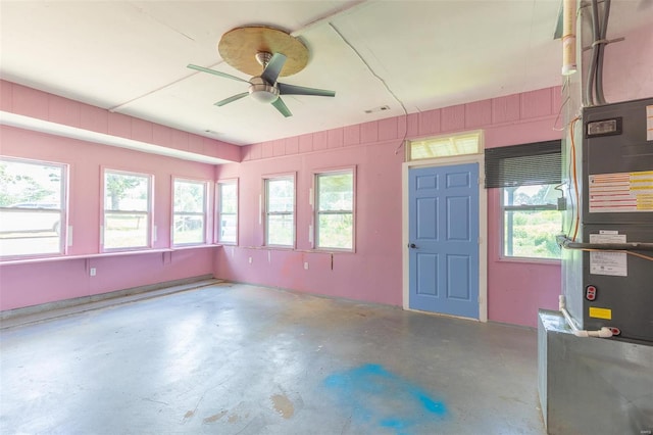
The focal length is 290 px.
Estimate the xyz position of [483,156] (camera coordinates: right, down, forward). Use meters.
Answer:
(1.99, -0.77, 3.74)

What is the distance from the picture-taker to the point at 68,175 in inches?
171

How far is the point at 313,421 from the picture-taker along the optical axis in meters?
1.90

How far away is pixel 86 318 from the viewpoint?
3.85 meters

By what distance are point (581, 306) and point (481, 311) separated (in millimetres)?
2288

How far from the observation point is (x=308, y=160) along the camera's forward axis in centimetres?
521

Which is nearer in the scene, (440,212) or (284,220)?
(440,212)

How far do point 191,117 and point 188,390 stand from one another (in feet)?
12.2

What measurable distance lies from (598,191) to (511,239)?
2.32 metres

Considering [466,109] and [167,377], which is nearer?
[167,377]

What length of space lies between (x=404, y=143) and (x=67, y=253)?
523 cm

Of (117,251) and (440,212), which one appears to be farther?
(117,251)

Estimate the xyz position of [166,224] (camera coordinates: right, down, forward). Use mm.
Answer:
(-3057, 127, 5621)

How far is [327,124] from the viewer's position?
473 cm

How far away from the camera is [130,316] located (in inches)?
156

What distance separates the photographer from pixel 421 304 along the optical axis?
4121mm

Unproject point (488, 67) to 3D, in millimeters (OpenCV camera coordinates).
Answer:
(1634, -1510, 2967)

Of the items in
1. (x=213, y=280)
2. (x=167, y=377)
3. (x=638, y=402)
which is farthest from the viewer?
(x=213, y=280)

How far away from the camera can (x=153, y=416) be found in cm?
194

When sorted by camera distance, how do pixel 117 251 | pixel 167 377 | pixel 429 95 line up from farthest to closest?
1. pixel 117 251
2. pixel 429 95
3. pixel 167 377

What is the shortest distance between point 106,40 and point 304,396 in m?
3.33

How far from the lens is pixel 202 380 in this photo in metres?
2.37

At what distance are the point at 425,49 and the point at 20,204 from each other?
5.38 m
